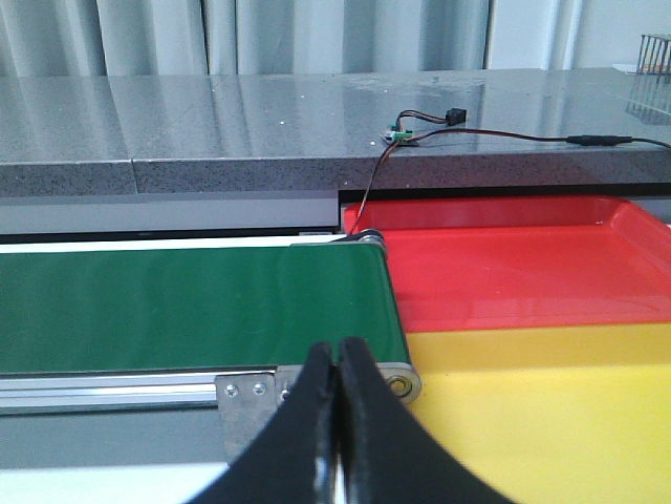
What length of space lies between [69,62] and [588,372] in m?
1.110

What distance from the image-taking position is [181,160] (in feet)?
1.821

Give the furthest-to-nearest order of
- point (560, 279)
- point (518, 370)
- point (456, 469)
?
point (560, 279)
point (518, 370)
point (456, 469)

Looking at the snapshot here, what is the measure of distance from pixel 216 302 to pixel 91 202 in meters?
0.311

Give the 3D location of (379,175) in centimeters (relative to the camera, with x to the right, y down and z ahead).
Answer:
(5.1, -7.0, 56.3)

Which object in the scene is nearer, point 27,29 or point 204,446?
point 204,446

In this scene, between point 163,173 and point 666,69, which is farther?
point 666,69

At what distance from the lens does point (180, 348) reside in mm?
307

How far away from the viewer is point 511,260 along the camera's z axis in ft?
1.742

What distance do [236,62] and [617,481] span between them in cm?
97.5

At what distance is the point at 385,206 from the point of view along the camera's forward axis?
585 mm

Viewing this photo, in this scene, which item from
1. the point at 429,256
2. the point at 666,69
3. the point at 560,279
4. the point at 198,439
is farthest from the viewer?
the point at 666,69

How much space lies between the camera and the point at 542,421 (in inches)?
13.20

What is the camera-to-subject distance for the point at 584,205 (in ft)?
1.934

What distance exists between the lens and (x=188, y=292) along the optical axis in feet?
1.190

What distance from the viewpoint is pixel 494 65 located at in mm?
1078

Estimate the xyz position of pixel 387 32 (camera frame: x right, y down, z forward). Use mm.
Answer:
(111, -419, 1048)

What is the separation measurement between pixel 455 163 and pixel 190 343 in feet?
1.179

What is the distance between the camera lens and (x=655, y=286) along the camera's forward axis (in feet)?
1.586

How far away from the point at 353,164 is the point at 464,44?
2.145 ft

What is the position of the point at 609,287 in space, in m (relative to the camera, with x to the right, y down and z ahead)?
(0.257, 0.044, 0.483)

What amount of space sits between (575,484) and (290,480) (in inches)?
11.39

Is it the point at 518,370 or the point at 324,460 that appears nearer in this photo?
the point at 324,460
